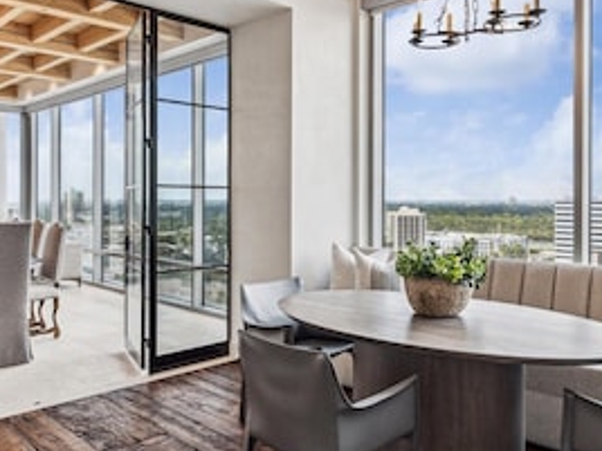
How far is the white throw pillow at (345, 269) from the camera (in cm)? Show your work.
Edges: (338, 243), (338, 289)
True size ≈ 32.1 cm
Size in the image = 289 - 243 = 46 px
Focal length ≈ 600 px
Distance = focal length · true size / size in the image = 600 · 32.1 / 46 = 418.7 cm
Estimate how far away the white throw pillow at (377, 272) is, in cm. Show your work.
Edges: (357, 278), (401, 278)
True size ≈ 29.2 cm
Size in the image = 401 - 357 = 44 px
Distance = focal length · true size / size in the image = 600 · 29.2 / 44 = 398.2 cm
